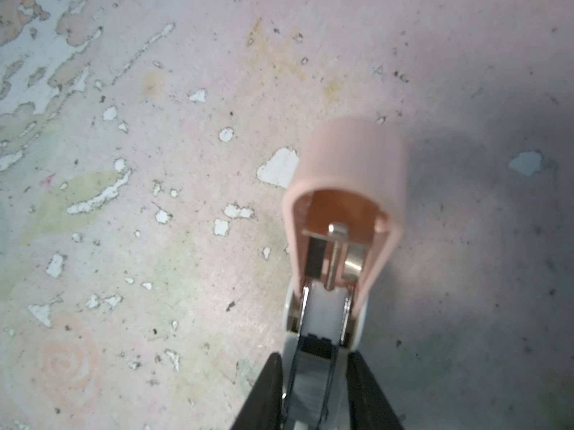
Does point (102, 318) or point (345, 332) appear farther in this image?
point (102, 318)

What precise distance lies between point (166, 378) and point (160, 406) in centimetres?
1.2

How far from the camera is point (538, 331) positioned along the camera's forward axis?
8.4 centimetres

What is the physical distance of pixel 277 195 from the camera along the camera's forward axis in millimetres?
112

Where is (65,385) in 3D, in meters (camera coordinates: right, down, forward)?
(-0.109, 0.080, 0.130)

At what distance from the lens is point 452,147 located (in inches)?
3.79

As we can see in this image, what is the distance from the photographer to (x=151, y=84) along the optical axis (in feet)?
0.43

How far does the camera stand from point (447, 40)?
10.0 centimetres

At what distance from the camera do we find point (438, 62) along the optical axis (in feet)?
0.33

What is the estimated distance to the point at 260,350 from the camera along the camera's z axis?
10.8 centimetres

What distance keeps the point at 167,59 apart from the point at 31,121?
8.1 centimetres

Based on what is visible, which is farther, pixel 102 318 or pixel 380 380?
pixel 102 318

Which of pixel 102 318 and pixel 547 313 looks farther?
pixel 102 318

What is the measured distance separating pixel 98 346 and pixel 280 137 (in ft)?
0.43

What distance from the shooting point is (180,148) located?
0.409 ft

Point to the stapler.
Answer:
(348, 175)

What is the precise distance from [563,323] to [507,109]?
0.08 meters

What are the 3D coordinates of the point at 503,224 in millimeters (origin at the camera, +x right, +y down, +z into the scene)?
(87, 4, 90)
